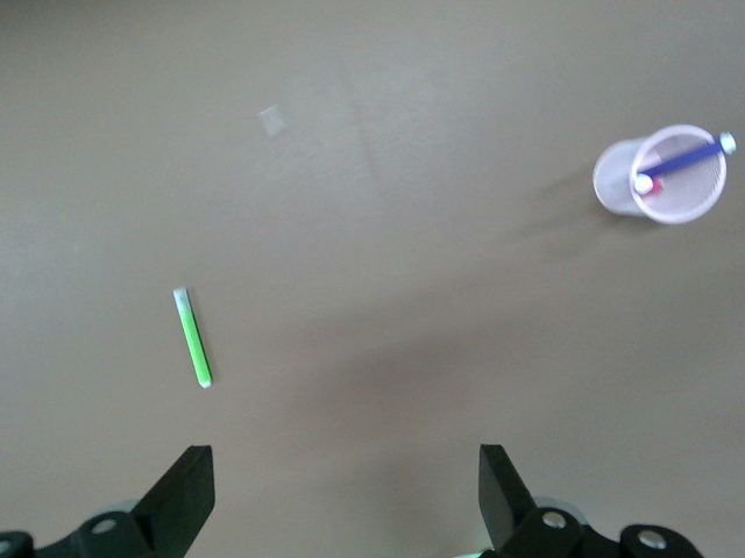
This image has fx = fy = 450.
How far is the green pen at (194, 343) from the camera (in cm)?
59.6
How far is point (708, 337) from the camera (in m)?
0.558
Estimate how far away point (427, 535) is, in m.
0.633
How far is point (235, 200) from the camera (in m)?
0.550
